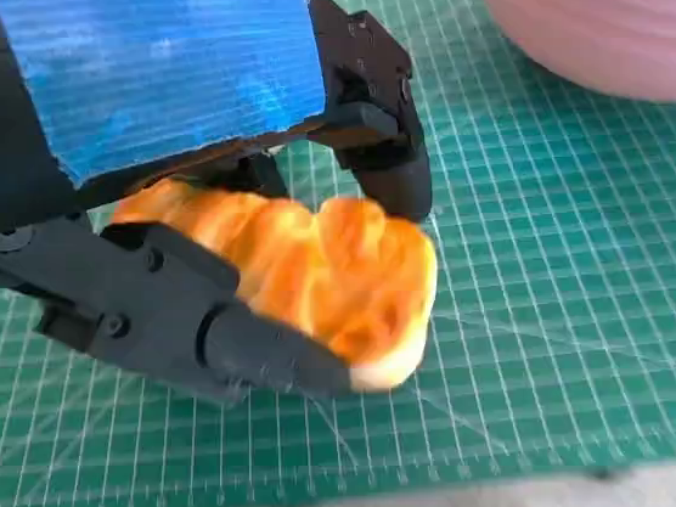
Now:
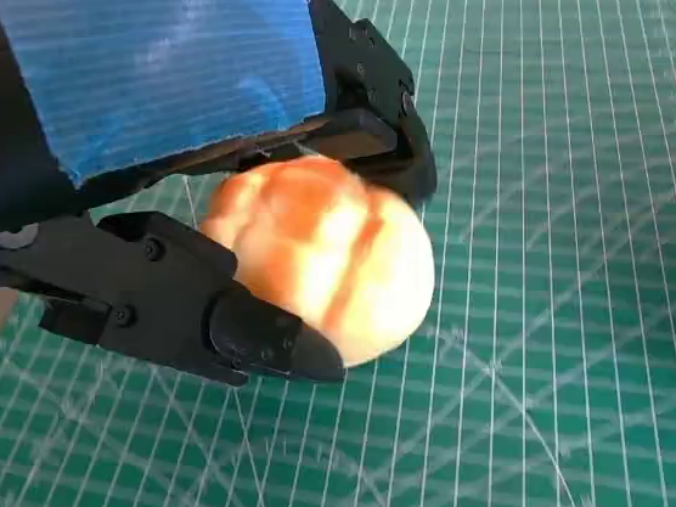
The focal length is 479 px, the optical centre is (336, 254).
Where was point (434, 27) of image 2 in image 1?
out of view
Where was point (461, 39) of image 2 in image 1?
out of view
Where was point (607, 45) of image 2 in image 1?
out of view
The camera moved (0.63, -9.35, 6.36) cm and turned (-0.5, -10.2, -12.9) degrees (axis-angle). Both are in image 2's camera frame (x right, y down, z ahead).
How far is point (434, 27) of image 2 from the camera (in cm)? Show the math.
In image 1: out of view, so can't triangulate
Depth ≈ 25.1 cm
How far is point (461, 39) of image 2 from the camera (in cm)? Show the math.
In image 1: out of view, so can't triangulate
Depth ≈ 24.4 cm
